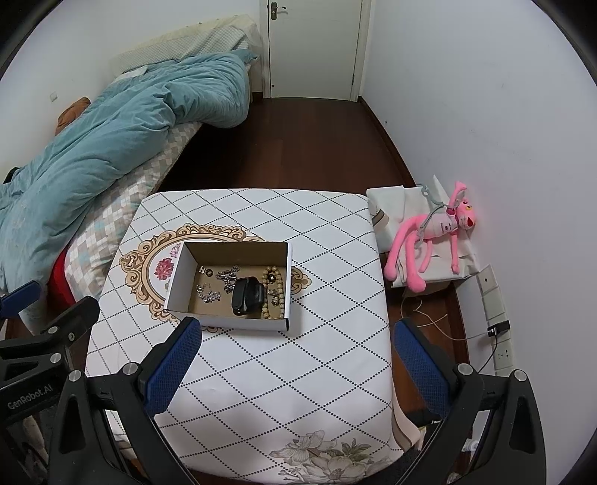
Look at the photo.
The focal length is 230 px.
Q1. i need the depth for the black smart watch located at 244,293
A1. 32.5 centimetres.

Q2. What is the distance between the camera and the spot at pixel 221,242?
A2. 35.1 centimetres, roughly.

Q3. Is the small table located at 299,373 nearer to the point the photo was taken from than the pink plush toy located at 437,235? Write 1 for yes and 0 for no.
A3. 1

